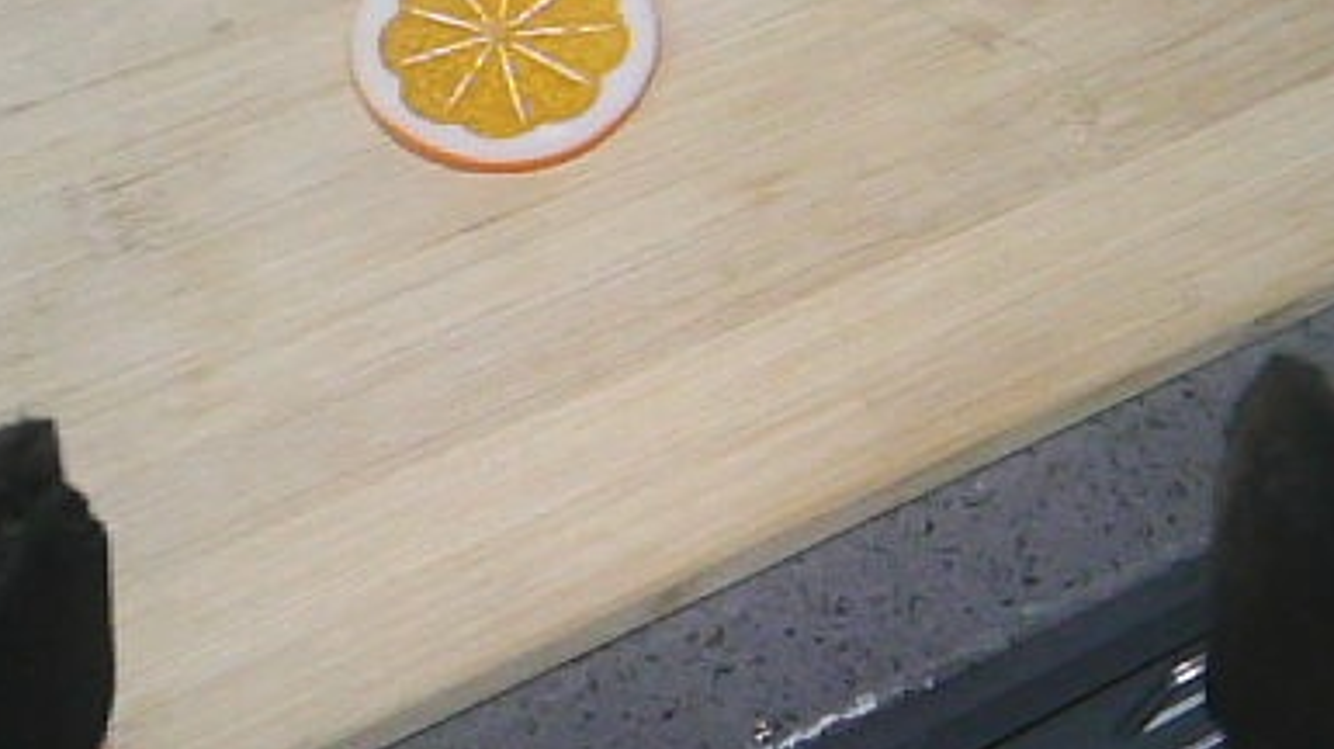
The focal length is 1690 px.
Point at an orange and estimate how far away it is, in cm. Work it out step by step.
Location: (511, 29)
Edges: (351, 43), (656, 43)
Apparent size = 656 - 351 = 305 px
True size ≈ 5.6 cm
Depth = focal length * true size / apparent size = 1690 * 5.6 / 305 = 31.0 cm
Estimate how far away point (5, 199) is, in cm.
29.7
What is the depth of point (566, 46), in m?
0.315
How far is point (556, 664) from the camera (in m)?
0.269
